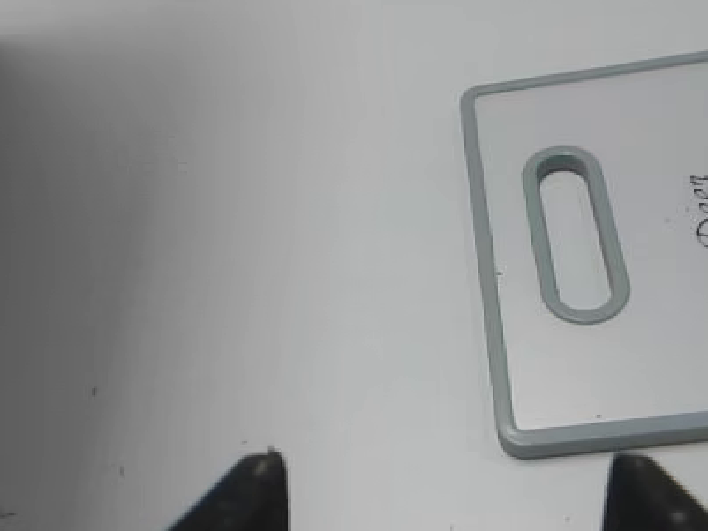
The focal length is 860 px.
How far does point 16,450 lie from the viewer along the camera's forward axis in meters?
0.399

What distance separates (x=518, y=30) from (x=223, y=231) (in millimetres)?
213

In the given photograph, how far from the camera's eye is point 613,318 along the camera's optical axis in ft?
1.226

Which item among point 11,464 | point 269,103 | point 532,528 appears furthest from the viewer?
point 269,103

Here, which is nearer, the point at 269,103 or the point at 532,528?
the point at 532,528

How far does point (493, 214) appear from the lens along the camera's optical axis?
1.391 feet

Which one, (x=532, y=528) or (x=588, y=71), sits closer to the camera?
(x=532, y=528)

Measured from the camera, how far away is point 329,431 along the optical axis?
37.4cm

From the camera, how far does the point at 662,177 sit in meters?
0.417

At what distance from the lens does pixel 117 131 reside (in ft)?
1.710

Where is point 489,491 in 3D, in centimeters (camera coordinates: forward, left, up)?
(34.3, -5.5, -9.1)

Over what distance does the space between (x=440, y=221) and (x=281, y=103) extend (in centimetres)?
13.5

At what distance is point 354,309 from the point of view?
16.20 inches

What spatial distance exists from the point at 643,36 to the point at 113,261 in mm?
318

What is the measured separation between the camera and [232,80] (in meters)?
0.531

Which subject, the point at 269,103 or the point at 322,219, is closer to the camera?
the point at 322,219

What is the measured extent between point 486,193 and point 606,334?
10.2cm

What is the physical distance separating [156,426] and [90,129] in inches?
8.33

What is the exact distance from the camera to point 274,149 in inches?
19.23

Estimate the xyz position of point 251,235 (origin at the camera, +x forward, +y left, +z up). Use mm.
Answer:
(452, 52, 15)

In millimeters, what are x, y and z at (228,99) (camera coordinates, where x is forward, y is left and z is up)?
(522, 73, 97)

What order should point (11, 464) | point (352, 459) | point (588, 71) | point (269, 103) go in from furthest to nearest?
1. point (269, 103)
2. point (588, 71)
3. point (11, 464)
4. point (352, 459)

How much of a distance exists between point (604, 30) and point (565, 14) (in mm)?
27
